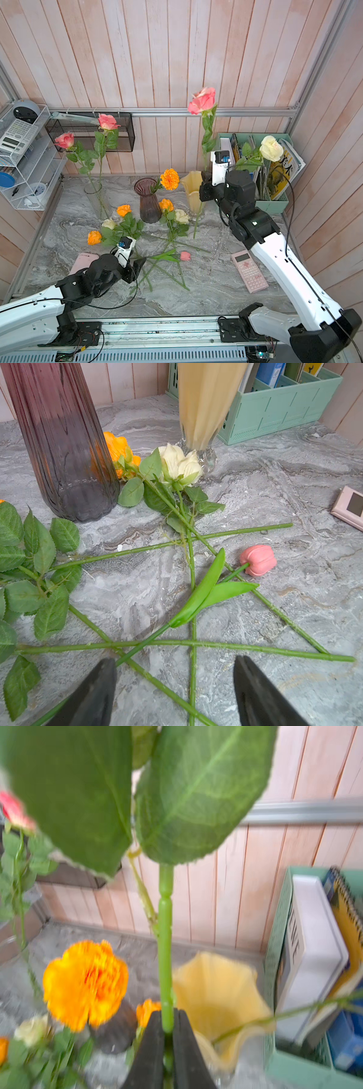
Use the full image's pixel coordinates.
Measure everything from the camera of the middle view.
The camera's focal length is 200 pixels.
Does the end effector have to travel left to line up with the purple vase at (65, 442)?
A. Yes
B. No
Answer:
A. Yes
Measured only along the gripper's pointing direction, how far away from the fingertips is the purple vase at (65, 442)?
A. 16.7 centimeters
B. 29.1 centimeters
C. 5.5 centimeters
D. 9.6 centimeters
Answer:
A. 16.7 centimeters
